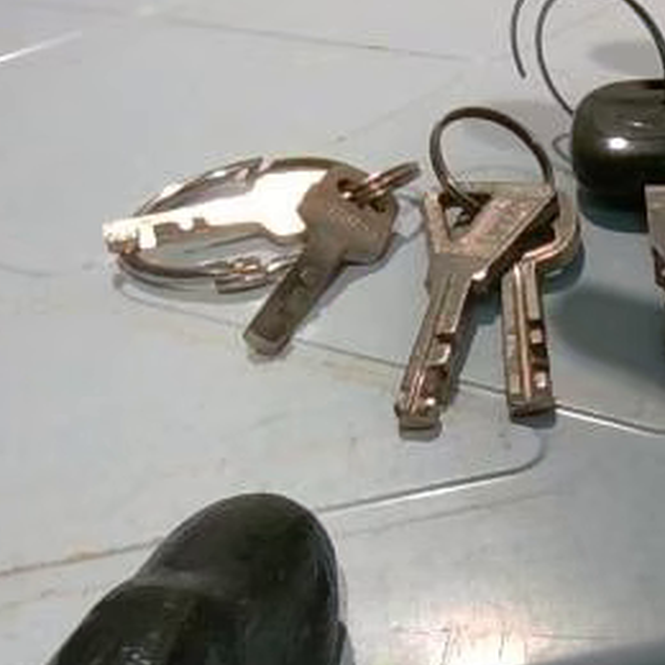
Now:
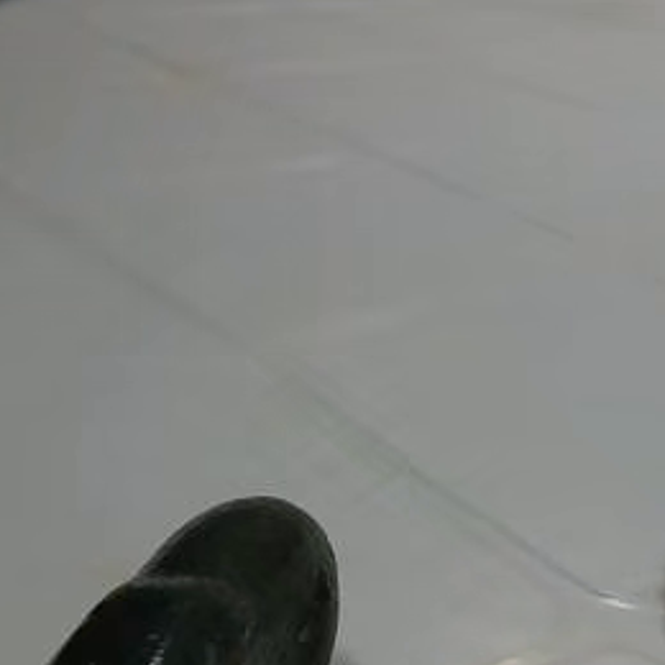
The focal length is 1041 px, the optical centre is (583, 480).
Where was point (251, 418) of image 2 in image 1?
out of view
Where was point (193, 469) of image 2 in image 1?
out of view
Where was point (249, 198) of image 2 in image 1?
out of view
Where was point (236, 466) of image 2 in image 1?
out of view
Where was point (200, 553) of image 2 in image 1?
on the gripper
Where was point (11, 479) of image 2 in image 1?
out of view
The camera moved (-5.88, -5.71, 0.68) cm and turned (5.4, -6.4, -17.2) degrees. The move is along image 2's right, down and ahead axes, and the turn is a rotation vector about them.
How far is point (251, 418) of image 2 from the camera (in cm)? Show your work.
Match in image 1: out of view, so can't triangulate
Depth ≈ 20.0 cm
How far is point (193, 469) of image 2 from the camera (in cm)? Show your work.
Match in image 1: out of view, so can't triangulate
Depth ≈ 18.3 cm
